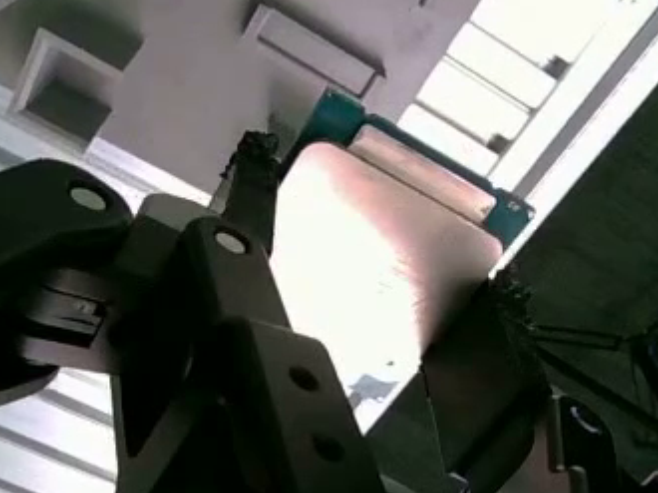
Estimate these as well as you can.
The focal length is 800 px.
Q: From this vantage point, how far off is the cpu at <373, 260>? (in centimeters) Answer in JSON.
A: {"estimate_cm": 14.3}
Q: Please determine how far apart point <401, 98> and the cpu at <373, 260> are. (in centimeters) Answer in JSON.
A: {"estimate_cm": 20.5}
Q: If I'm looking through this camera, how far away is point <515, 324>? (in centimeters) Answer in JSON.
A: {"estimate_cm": 13.9}
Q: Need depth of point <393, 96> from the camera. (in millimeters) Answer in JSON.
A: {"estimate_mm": 336}
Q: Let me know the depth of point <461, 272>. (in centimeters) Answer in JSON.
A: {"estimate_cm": 14.4}
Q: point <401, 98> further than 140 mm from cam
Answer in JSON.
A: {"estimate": true}
